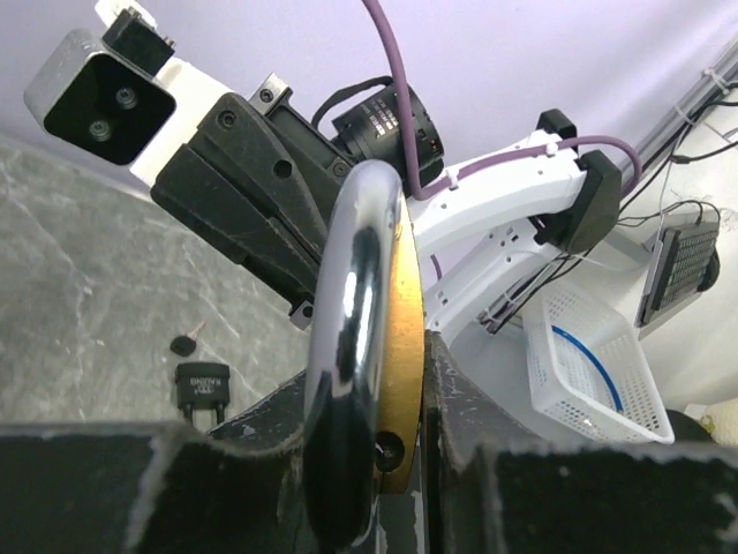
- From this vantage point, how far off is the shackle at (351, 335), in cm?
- 8.1 cm
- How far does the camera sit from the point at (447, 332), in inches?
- 21.9 in
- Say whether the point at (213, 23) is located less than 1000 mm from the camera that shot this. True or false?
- True
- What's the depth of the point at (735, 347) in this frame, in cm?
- 141.1 cm
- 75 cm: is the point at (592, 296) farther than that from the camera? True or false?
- True
